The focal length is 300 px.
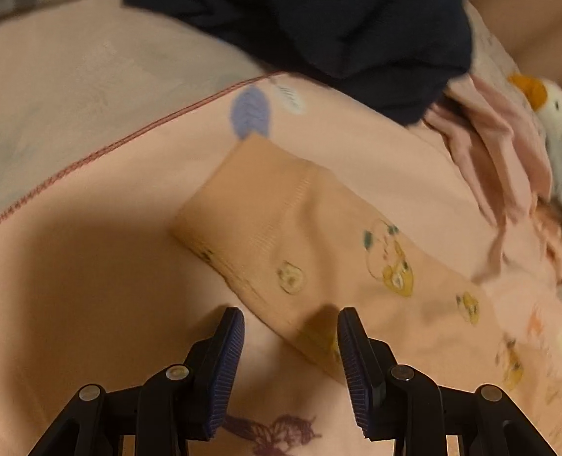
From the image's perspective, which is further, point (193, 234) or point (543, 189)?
point (543, 189)

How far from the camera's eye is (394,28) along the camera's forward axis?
0.138 meters

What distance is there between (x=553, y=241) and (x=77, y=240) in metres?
0.569

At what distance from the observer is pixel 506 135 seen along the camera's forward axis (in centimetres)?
23.0

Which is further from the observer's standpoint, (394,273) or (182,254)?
(394,273)

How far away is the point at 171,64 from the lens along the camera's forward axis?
0.496 ft

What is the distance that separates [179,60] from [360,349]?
0.576 ft

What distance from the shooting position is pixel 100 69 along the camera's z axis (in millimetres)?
130

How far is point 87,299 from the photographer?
0.093 m

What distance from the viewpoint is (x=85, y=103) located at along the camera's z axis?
12.0cm

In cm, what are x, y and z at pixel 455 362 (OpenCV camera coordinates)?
(10.7, 8.2, 15.1)

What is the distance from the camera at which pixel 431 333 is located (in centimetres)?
15.0

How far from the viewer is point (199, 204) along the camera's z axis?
0.128 meters

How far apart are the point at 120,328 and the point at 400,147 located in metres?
0.201

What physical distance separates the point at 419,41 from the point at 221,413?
0.676ft

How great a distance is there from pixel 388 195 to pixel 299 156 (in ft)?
0.202

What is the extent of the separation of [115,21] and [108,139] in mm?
106

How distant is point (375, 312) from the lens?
0.465ft

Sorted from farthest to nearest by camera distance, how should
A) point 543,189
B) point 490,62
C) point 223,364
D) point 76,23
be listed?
point 490,62, point 543,189, point 76,23, point 223,364

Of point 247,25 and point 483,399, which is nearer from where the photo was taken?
point 483,399

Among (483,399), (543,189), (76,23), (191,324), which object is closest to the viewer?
(483,399)

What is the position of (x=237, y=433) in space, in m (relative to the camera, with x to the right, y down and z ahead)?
(-0.018, 0.079, 0.097)

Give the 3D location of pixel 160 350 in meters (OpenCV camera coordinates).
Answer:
(-0.044, 0.045, 0.099)
